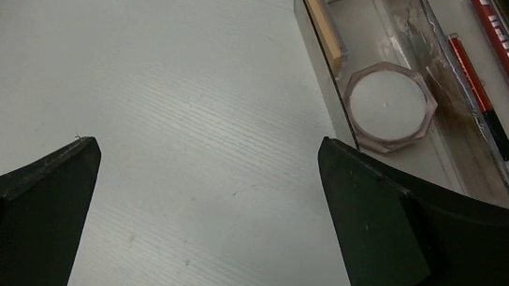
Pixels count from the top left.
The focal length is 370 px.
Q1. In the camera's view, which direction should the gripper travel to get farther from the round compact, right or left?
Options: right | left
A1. left

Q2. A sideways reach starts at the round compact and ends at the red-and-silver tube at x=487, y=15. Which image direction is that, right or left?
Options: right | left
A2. right

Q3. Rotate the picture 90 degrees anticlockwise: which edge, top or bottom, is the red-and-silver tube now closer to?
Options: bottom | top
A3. top

